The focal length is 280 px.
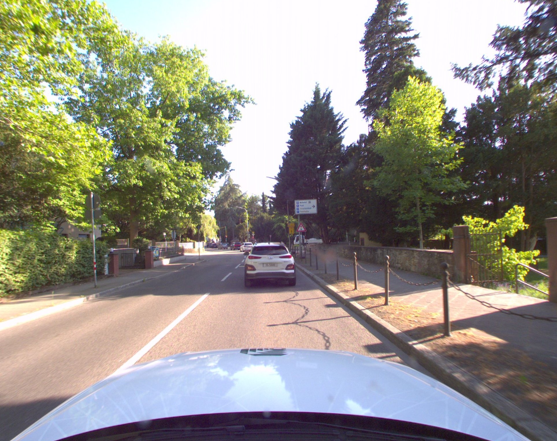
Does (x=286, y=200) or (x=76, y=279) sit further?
(x=286, y=200)

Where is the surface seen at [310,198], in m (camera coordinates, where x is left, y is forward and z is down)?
(-3.26, 30.10, -2.21)

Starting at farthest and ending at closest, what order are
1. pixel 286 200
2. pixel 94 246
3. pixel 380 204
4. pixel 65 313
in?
pixel 286 200 > pixel 380 204 > pixel 94 246 > pixel 65 313

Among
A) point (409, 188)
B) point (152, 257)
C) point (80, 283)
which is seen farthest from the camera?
point (152, 257)

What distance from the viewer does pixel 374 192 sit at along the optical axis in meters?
20.6

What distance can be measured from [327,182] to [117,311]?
79.4 ft

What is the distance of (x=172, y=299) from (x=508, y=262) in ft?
37.6

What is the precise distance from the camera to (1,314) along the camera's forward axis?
6042 millimetres

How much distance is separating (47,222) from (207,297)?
291 inches

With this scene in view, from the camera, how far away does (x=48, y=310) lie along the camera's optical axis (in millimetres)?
6675

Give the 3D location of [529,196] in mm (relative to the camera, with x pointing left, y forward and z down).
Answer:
(-16564, 19984, -1516)

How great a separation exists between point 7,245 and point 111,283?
3.91 metres

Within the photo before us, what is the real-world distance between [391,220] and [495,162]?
7.23m

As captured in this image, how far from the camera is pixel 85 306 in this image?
7.20 metres

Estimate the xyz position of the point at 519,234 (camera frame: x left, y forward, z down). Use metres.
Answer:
(-17.25, 21.42, 1.08)

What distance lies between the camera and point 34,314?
6177mm

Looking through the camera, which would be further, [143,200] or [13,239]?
[143,200]

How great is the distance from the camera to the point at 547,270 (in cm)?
583

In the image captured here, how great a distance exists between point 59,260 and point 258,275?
24.1 feet

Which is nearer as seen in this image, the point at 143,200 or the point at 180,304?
the point at 180,304

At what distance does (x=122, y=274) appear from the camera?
15.2 meters

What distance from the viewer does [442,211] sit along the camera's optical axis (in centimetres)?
2406

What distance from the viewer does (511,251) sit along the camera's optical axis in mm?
10461
